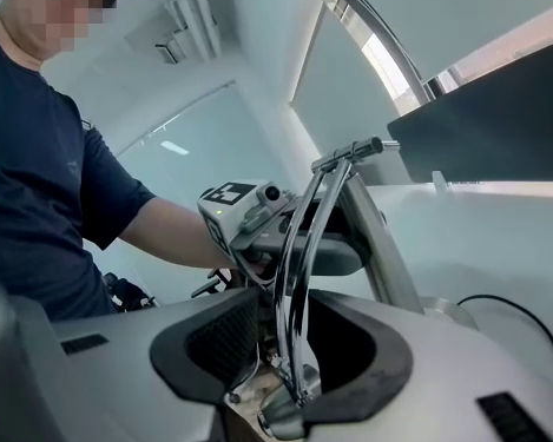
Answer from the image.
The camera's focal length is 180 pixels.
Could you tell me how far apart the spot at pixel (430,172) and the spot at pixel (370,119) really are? 0.55 m
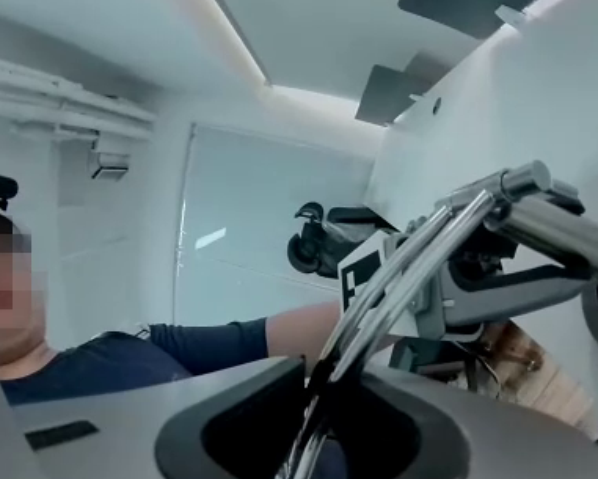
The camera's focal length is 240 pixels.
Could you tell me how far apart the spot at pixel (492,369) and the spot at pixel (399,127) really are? 1.43 m
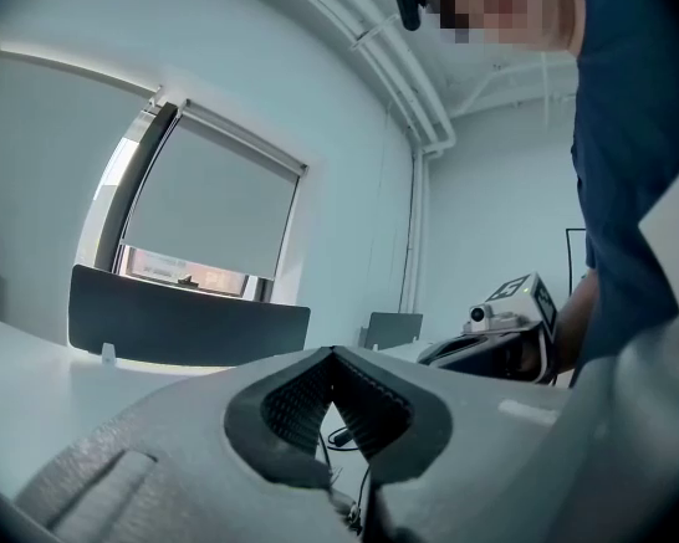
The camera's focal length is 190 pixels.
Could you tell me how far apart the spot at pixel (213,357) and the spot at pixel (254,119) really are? 1.02 m
